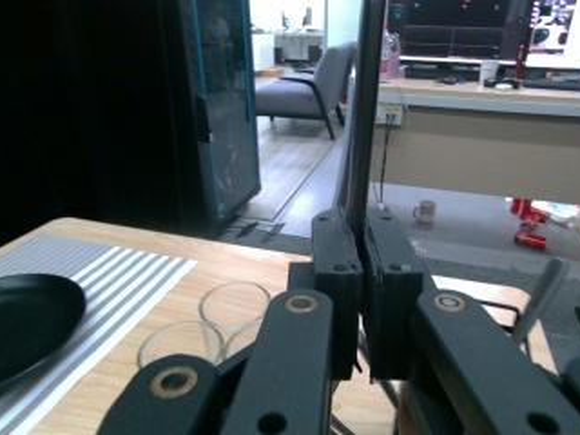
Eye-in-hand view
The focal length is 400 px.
When you look at this photo, can you tell me which of the two, point 243,96 or point 57,299, is positioned farther away from the camera that took it? Answer in a sentence.
Point 243,96 is the more distant one.

Looking at this photo, is point 403,341 farther from the camera than point 154,305? True or false?
False

Distance of point 57,299 relative to point 243,96? Answer in a sentence.
The distance is about 1.66 metres.

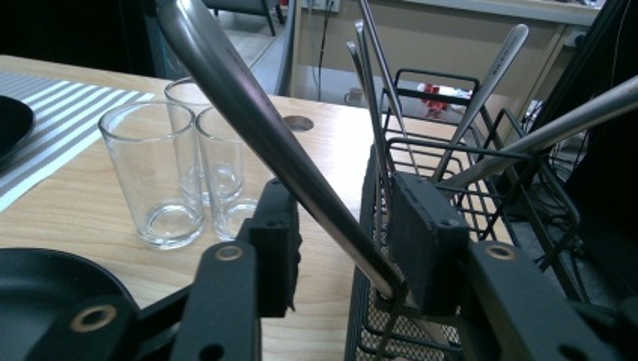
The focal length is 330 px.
When you look at this photo, can you tell me which of the two, point 127,217 or the slanting silver metal utensil handle seen at 256,128, is positioned farther away from the camera that took it? Answer in a sentence.
Point 127,217 is the more distant one.

Looking at this photo, is point 227,148 farther from the camera than point 461,136? True or false?
False

Distance of the slanting silver metal utensil handle seen at 256,128 relative to point 103,273? Answer in a sentence.
The distance is about 0.21 metres.

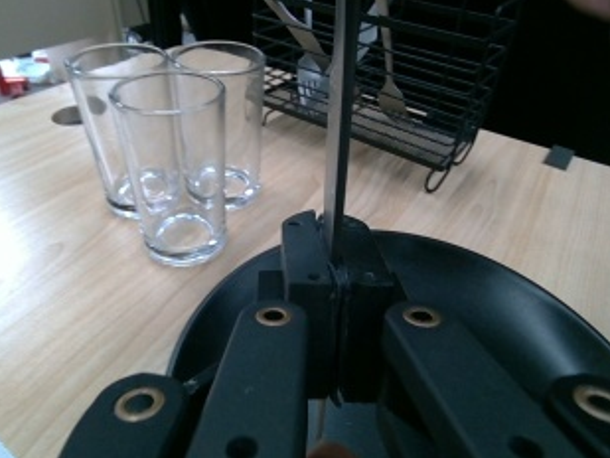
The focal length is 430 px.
When you look at this photo, can you tell me which of the two, point 472,303 or point 184,16, is positioned farther away from the camera that took it? Answer in a sentence.
Point 184,16 is the more distant one.

Looking at this photo, is point 267,358 farther from the camera than point 587,247? True or false?
False

Distance of point 472,303 relative to point 222,154? Answer in a sentence.
The distance is about 0.17 metres.

